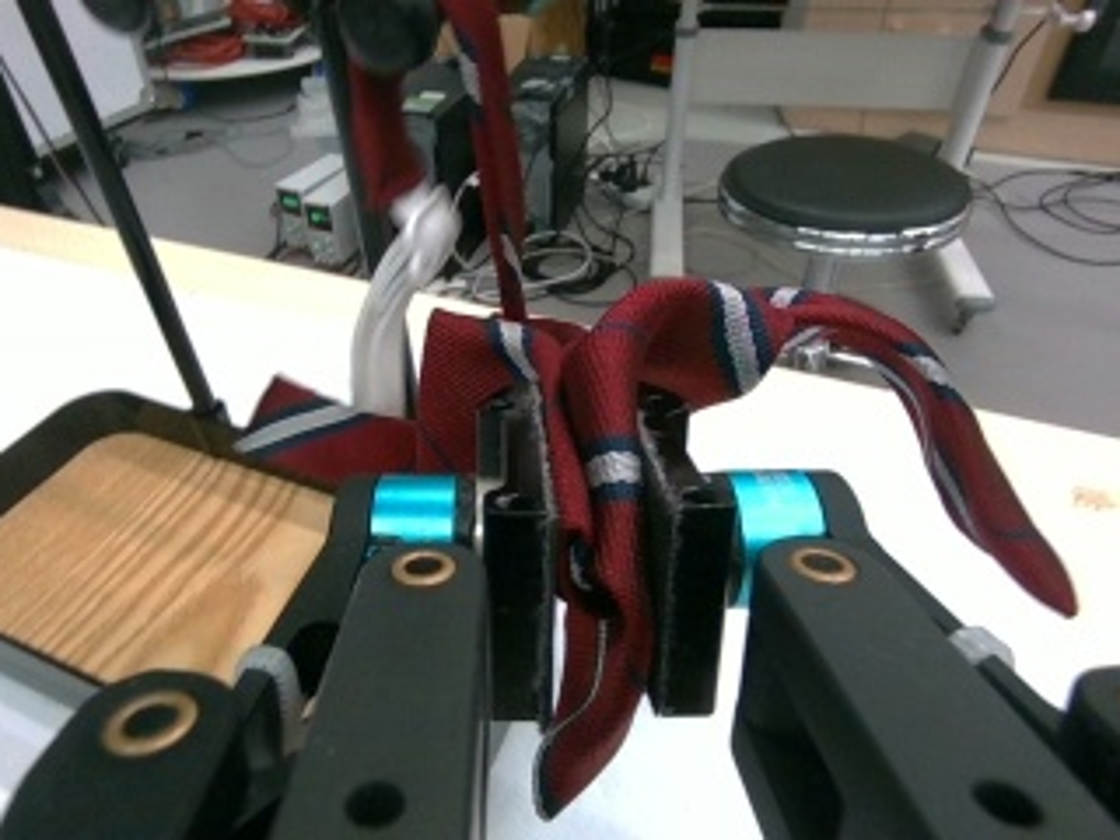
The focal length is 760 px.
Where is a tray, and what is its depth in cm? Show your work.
Location: (103, 565)
Edge pixels: (15, 674), (191, 414)
Apparent size = √((191 - 15)² + (674 - 414)²) = 314 px
Actual size ≈ 10.1 cm
Depth = focal length × actual size / apparent size = 760 × 10.1 / 314 = 24.4 cm
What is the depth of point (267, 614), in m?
0.232
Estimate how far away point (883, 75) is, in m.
1.505
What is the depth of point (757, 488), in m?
0.085
